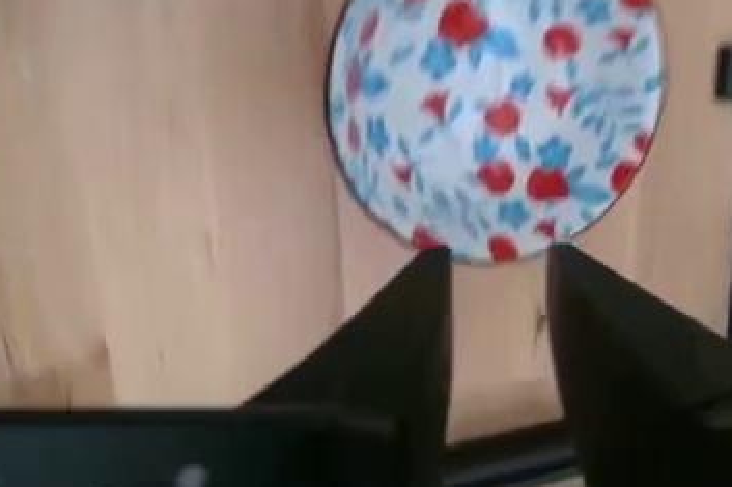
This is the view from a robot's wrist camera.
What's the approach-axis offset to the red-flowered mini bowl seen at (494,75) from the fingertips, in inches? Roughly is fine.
Roughly 6 inches ahead of the tips.

